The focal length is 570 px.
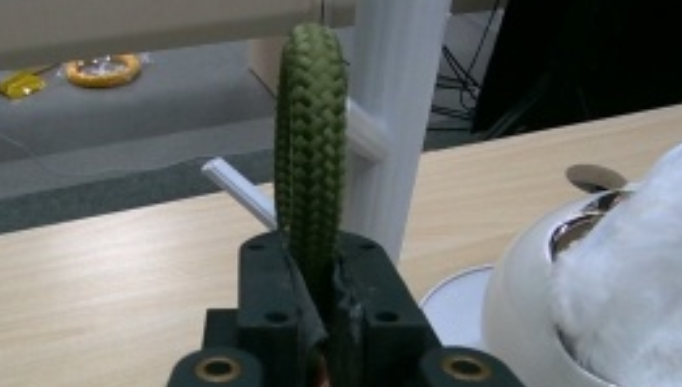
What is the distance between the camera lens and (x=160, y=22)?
1499 mm

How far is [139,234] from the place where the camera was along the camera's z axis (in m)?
0.392

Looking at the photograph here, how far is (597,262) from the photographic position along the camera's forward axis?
0.692 ft

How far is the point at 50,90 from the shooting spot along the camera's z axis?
78.77 inches

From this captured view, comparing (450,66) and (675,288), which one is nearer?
(675,288)

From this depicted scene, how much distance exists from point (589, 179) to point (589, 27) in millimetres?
1046

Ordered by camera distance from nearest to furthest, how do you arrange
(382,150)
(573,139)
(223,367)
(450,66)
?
(223,367)
(382,150)
(573,139)
(450,66)

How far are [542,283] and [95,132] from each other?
1.800 metres

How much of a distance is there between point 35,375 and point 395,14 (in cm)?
27.5

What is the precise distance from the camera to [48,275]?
13.65 inches

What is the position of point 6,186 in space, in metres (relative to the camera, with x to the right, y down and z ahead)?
(-0.943, -0.022, 1.491)

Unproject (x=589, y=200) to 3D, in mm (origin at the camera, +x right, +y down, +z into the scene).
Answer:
(107, 4, 265)

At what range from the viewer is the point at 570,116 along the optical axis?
62.29 inches

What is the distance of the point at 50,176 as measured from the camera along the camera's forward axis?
1560 millimetres

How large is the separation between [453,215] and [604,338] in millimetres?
239

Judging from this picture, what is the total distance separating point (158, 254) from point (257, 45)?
1912 mm

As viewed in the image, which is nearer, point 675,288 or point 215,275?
point 675,288

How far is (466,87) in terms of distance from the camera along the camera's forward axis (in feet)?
6.850

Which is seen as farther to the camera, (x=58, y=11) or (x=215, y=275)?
(x=58, y=11)

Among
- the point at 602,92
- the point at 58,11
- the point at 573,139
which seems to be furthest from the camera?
the point at 602,92

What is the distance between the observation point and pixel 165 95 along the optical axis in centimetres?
204.4

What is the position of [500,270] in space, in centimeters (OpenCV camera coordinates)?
(7.2, 3.6, 27.0)

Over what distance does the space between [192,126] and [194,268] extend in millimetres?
1586
